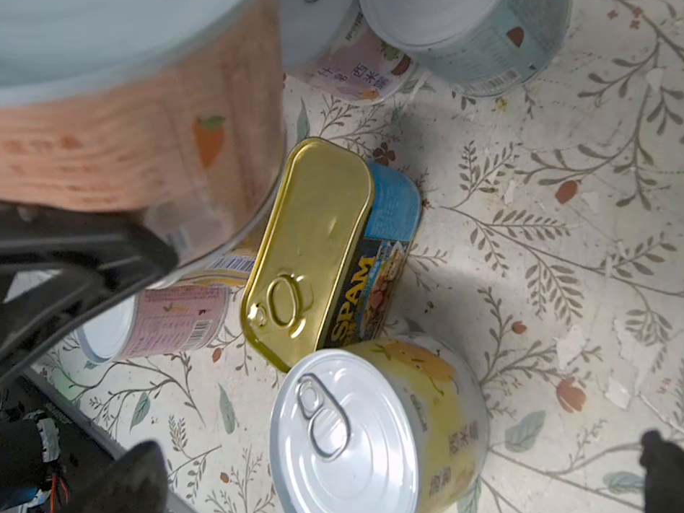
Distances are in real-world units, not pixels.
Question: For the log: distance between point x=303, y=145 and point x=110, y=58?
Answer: 15.3 centimeters.

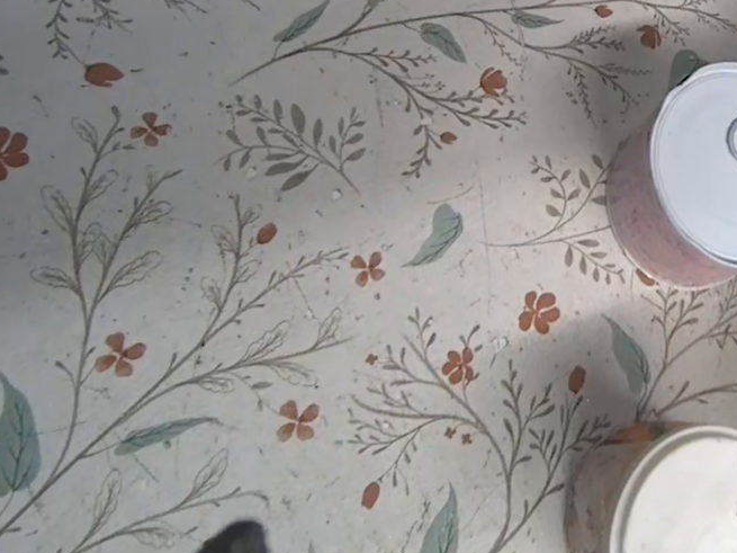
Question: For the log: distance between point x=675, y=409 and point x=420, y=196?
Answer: 13.3 centimeters.

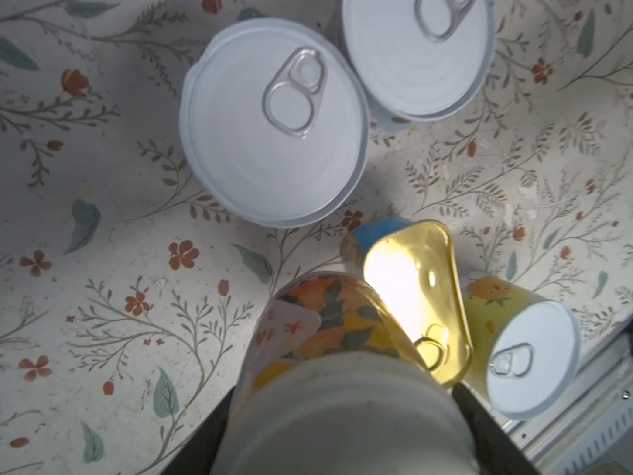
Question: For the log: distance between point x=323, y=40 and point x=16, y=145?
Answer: 15.6 centimeters.

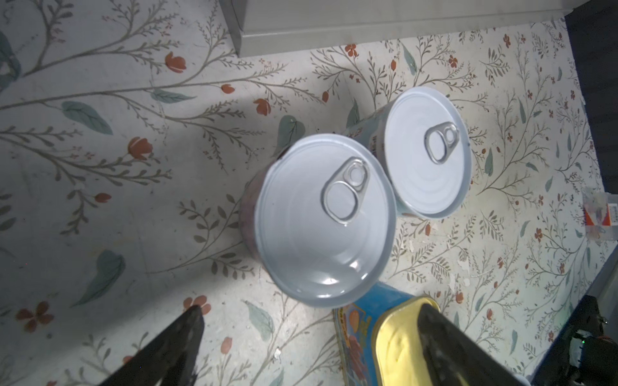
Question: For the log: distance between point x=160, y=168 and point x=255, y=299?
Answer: 9.6 centimeters.

